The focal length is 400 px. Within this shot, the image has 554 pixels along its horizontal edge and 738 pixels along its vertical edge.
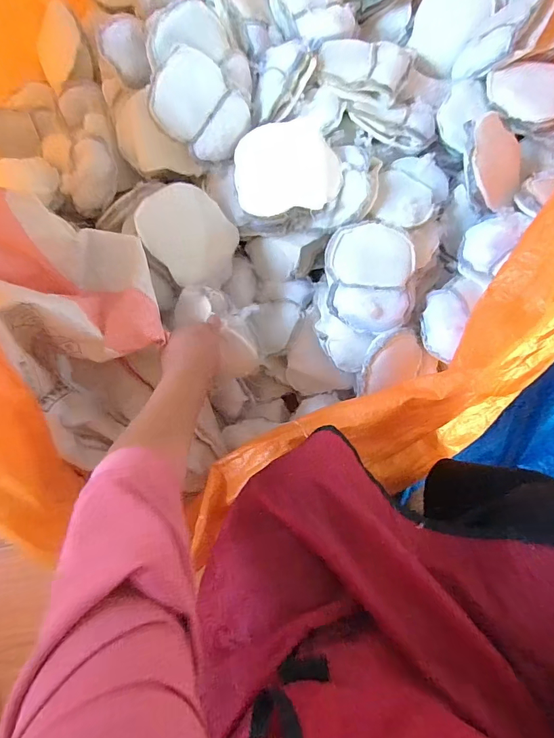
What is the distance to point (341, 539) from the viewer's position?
0.396 m

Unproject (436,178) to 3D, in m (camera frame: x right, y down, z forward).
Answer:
(0.270, -0.323, 0.677)

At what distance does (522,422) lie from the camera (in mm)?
809

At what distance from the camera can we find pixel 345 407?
0.584 m

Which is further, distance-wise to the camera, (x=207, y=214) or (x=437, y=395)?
(x=207, y=214)

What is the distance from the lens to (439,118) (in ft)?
2.292

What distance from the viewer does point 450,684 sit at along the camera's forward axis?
34.5 centimetres

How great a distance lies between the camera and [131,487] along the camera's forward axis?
312 mm

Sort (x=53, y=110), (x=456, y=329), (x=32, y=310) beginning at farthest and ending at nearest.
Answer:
1. (x=53, y=110)
2. (x=456, y=329)
3. (x=32, y=310)

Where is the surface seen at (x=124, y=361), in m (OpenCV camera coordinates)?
(-0.253, -0.012, 0.665)

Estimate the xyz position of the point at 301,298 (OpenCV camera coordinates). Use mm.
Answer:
(43, -128, 723)

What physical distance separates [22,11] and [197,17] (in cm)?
35.3

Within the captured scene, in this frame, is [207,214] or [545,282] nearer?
[545,282]

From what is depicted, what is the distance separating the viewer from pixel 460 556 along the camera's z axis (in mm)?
420

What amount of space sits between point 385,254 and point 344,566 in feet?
1.497

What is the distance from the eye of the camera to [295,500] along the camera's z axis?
0.419 meters

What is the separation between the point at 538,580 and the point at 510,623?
0.156 feet

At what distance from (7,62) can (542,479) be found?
109.9 cm

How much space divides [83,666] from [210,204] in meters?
0.636

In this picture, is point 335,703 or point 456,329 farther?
point 456,329

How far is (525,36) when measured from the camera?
65.6cm

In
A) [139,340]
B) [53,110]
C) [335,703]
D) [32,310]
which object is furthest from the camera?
[53,110]

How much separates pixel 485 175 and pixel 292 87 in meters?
0.342
